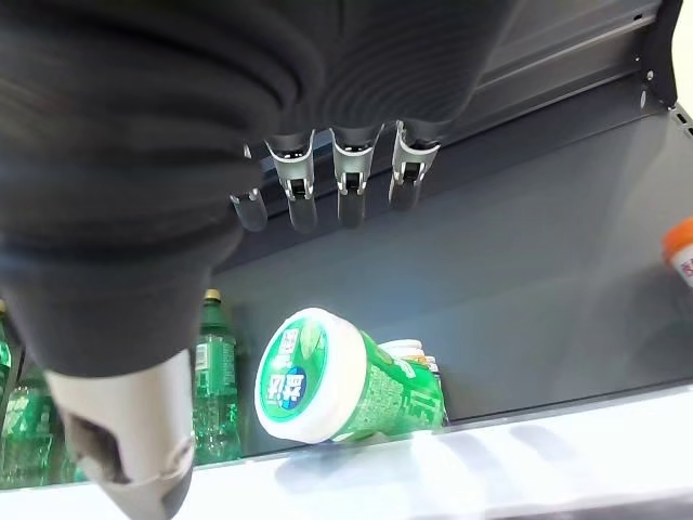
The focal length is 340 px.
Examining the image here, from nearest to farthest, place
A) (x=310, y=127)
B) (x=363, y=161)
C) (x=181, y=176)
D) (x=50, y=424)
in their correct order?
(x=181, y=176), (x=310, y=127), (x=363, y=161), (x=50, y=424)

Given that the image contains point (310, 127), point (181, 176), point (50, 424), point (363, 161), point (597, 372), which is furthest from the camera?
point (50, 424)

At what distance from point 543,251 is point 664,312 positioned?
131mm

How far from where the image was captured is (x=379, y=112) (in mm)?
76

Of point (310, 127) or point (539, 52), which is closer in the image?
point (310, 127)

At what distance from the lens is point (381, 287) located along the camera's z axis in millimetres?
507

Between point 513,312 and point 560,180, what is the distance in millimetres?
181

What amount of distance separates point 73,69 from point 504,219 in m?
0.497

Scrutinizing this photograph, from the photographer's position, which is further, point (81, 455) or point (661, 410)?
point (661, 410)

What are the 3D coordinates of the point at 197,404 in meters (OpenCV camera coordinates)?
(-0.165, 0.162, 0.434)

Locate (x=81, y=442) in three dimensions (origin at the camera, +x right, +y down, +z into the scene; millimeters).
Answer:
(-50, 34, 70)

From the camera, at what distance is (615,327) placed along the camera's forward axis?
37.0 centimetres

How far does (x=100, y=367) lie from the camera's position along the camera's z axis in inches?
2.49

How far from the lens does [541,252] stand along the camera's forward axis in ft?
1.394

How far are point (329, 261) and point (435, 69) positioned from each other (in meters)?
0.486

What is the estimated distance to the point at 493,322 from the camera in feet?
1.405

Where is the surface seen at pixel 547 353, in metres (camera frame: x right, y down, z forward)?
(0.256, 0.089, 0.394)

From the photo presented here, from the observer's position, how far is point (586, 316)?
0.385m

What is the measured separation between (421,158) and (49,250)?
12.4 cm

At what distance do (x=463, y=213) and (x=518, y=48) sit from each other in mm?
199

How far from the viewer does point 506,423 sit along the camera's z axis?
13.7cm

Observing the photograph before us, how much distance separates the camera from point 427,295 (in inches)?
18.77
